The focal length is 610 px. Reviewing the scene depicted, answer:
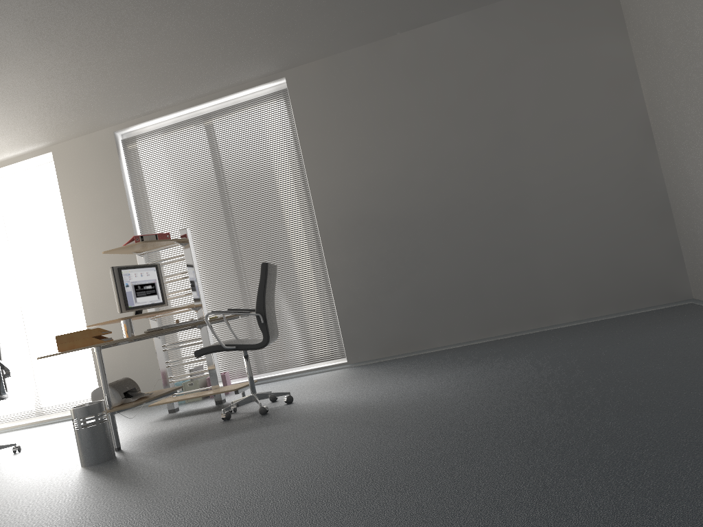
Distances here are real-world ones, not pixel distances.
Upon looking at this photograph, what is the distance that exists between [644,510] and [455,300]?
410 cm

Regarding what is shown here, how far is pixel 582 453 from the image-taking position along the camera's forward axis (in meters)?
2.07

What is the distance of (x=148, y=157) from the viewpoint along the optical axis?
6494 mm

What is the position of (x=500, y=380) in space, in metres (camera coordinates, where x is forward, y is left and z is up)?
(3.63, -0.89, -0.70)

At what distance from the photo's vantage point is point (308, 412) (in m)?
3.96

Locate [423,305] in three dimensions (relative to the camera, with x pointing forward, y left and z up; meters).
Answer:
(5.72, -0.67, -0.39)

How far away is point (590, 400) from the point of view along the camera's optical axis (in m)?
2.73

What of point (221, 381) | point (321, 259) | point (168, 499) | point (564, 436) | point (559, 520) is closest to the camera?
point (559, 520)

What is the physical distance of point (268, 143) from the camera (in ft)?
20.2

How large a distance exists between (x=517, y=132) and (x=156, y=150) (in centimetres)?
370

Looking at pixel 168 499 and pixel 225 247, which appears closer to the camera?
pixel 168 499

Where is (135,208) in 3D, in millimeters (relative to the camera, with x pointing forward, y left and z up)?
(6537, 2318, 586)

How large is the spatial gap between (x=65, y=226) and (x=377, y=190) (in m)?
3.55

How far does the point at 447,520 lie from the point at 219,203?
5.01 meters

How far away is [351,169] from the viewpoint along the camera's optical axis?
5.88 meters

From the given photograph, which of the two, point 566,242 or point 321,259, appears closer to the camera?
point 566,242

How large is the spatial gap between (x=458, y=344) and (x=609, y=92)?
2584 millimetres

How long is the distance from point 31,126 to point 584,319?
559cm

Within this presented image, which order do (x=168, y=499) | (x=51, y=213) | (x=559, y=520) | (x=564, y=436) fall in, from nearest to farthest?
(x=559, y=520) < (x=564, y=436) < (x=168, y=499) < (x=51, y=213)

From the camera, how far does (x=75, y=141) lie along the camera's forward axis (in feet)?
21.8

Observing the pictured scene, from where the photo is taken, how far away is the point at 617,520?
1.53m

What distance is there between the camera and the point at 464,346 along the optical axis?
18.3ft

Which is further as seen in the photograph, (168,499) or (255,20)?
(255,20)
